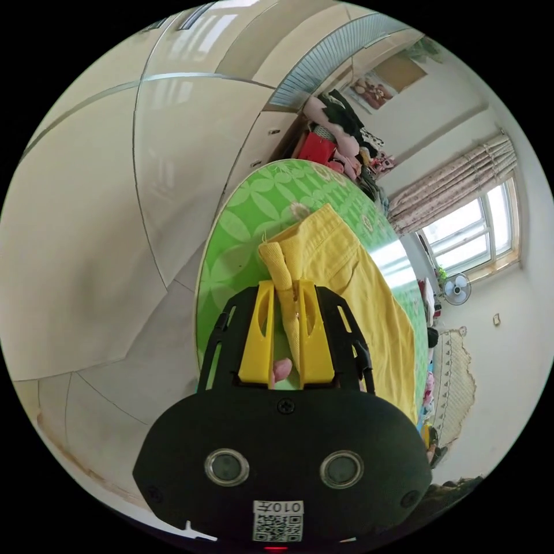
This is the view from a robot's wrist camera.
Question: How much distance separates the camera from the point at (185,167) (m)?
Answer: 0.318 m

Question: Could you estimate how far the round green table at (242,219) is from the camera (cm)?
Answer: 22.9 cm

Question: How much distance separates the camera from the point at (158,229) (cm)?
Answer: 39.8 cm

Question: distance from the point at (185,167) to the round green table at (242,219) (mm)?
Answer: 297 mm

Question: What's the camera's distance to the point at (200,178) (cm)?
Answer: 43.4 cm

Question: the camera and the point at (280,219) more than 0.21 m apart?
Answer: yes

